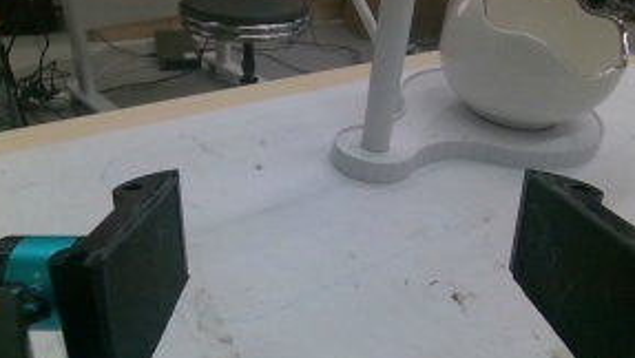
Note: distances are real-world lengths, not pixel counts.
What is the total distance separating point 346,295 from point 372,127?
13.1cm

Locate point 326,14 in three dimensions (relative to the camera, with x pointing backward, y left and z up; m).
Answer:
(-2.872, -0.051, 0.971)

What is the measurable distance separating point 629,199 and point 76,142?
0.39m

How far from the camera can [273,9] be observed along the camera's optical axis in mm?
1110

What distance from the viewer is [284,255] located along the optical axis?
0.26 metres

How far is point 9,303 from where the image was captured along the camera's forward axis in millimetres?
62

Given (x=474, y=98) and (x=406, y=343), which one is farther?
(x=474, y=98)

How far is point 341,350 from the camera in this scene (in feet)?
0.68

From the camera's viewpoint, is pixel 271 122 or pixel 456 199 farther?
pixel 271 122

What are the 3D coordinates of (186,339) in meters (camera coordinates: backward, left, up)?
(-0.206, 0.057, -0.070)

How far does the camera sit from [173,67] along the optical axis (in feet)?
6.99

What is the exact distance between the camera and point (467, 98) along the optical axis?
37.6cm

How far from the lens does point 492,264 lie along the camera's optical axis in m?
0.27

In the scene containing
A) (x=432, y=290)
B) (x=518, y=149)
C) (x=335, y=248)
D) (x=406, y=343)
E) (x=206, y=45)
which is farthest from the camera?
(x=206, y=45)

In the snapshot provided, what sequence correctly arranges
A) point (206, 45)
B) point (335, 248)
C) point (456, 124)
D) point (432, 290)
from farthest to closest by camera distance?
point (206, 45), point (456, 124), point (335, 248), point (432, 290)

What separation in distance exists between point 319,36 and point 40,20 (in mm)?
1373

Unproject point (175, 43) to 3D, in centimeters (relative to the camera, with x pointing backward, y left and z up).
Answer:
(-220.2, 64.8, 62.1)

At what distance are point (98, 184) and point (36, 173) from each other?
0.142ft

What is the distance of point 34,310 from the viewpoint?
0.236ft

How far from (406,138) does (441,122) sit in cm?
4.3

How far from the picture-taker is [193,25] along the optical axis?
1.07 meters

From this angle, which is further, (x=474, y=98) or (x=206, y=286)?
(x=474, y=98)

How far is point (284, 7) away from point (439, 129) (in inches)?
33.74
